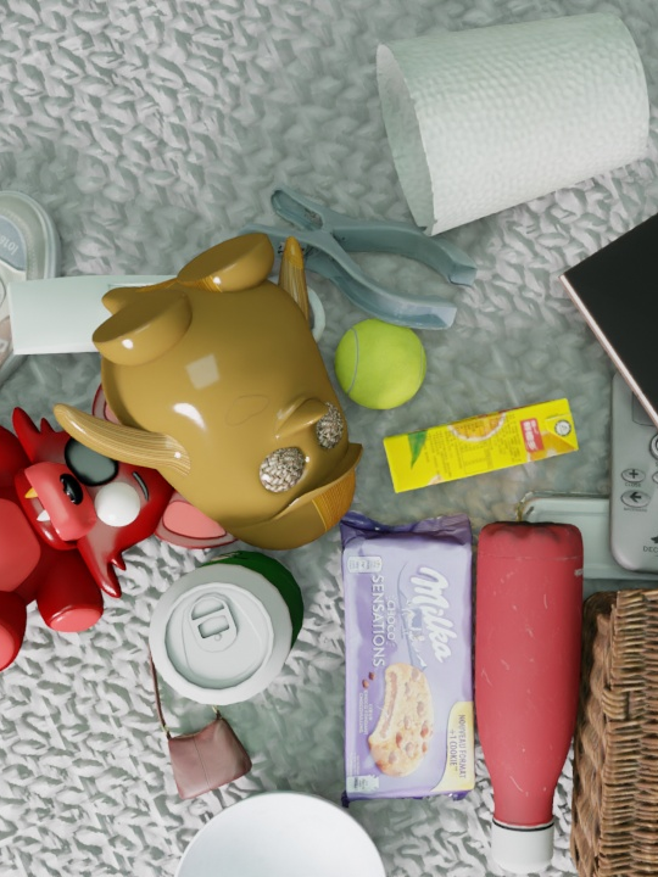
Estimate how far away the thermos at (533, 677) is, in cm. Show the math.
Opposite edges: (531, 524), (522, 875)
Physical size across the view ≈ 24.3 cm
Size in the image = sqrt((531 - 522)^2 + (875 - 524)^2) = 351 px
Focal length ≈ 1120 px
Distance from the camera = focal length * physical size / size in the image = 1120 * 24.3 / 351 = 77.5 cm
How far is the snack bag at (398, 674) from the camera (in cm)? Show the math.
Opposite edges: (406, 524), (408, 797)
Physical size across the view ≈ 19.6 cm
Size in the image = sqrt((408 - 406)^2 + (797 - 524)^2) = 273 px
Distance from the camera = focal length * physical size / size in the image = 1120 * 19.6 / 273 = 80.4 cm
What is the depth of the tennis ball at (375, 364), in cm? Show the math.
Opposite edges: (334, 364), (426, 364)
Physical size across the view ≈ 6.6 cm
Size in the image = 426 - 334 = 92 px
Distance from the camera = focal length * physical size / size in the image = 1120 * 6.6 / 92 = 80.3 cm
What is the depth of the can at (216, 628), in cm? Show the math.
Opposite edges: (149, 629), (301, 628)
Physical size across the view ≈ 10.2 cm
Size in the image = sqrt((301 - 149)^2 + (629 - 628)^2) = 152 px
Distance from the camera = focal length * physical size / size in the image = 1120 * 10.2 / 152 = 75.2 cm
